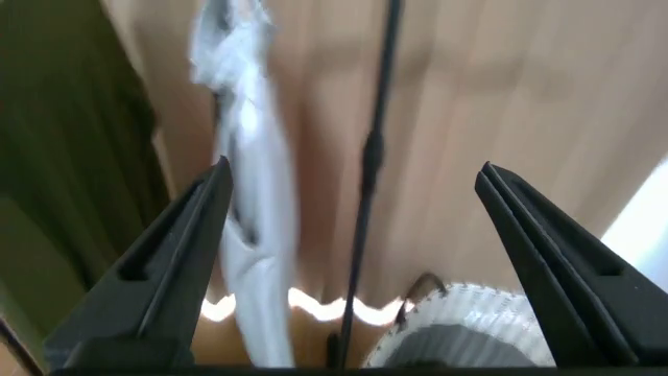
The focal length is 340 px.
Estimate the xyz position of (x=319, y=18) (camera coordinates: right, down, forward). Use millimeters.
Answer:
(-24, -310, 605)

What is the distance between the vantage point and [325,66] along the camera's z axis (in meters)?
0.664

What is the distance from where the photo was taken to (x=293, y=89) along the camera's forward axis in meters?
0.691

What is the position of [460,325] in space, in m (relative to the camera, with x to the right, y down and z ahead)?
(0.320, 0.338, 0.841)

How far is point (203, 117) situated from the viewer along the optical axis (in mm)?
704

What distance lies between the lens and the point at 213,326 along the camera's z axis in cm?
106.0

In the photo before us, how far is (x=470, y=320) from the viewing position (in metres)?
0.824

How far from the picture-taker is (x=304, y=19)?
0.604 meters

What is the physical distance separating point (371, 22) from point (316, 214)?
50.5cm

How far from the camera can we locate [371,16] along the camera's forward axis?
0.607m

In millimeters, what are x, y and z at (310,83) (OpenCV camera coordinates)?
(-46, -217, 685)

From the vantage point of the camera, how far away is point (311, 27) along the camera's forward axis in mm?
615

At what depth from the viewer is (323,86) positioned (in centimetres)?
69.2
